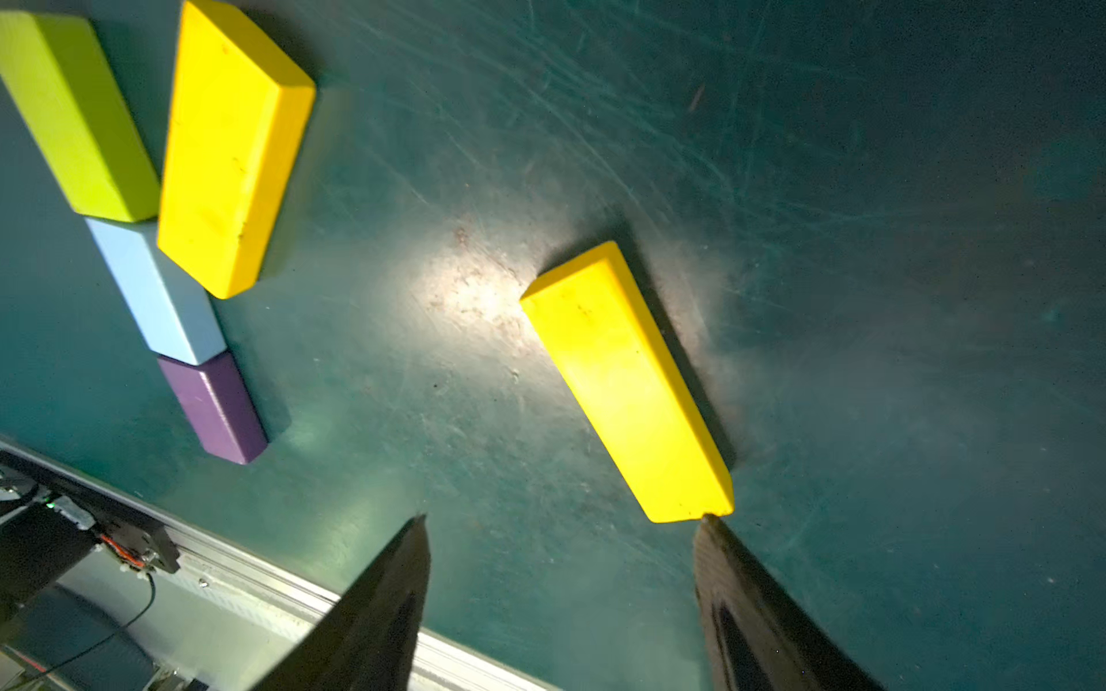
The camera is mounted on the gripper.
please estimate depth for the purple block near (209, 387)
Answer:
About 0.179 meters.
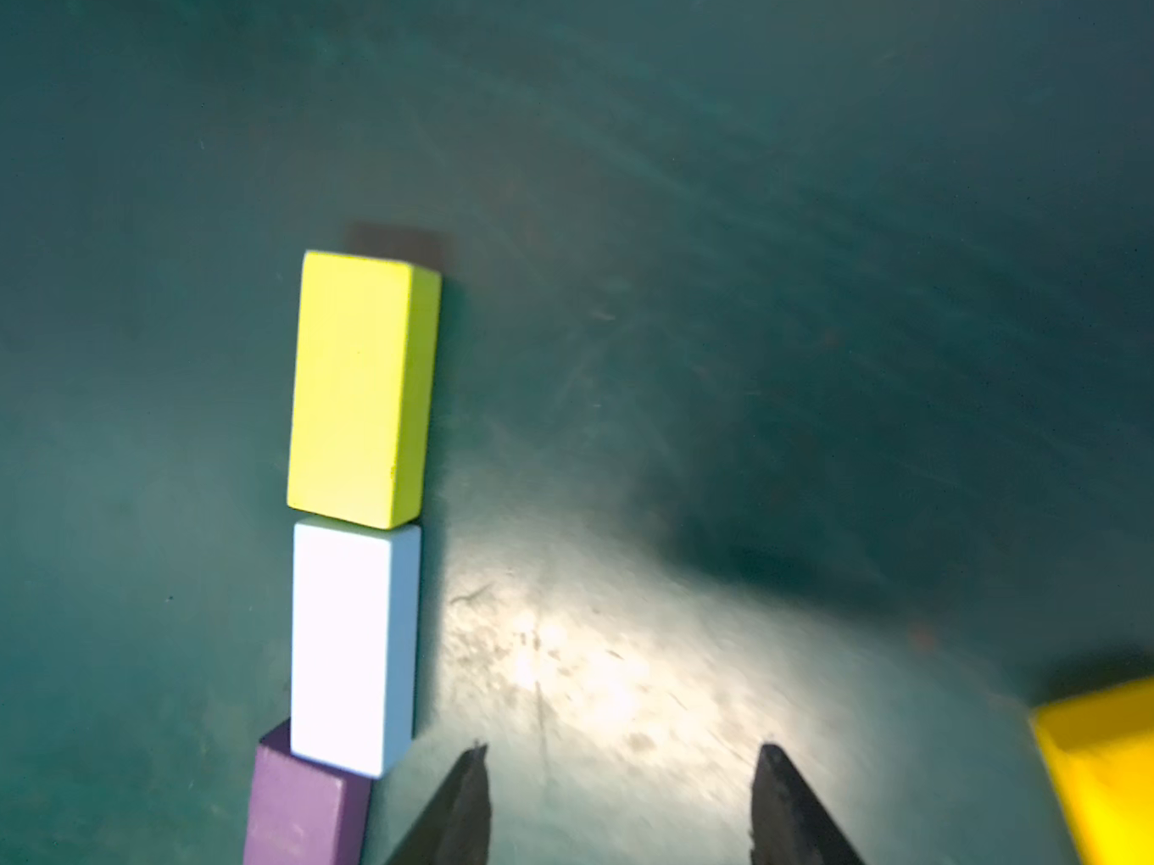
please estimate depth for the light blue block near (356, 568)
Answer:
About 0.141 meters.
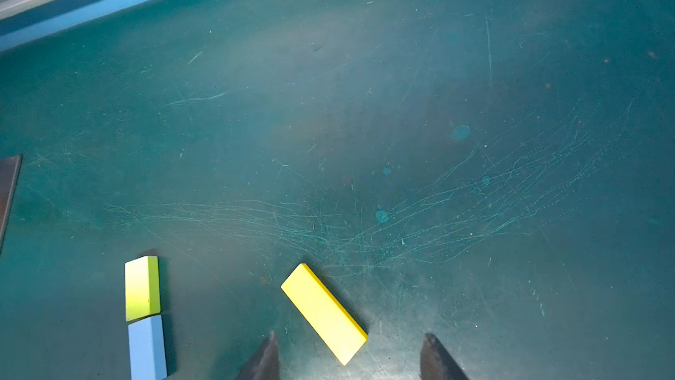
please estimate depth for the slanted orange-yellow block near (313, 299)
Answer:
About 0.259 meters.
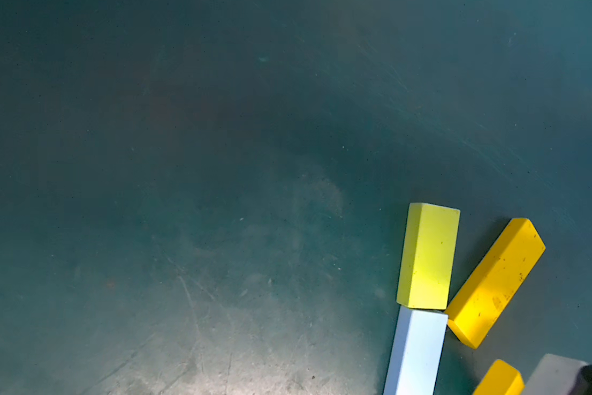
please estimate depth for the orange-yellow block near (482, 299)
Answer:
About 0.237 meters.
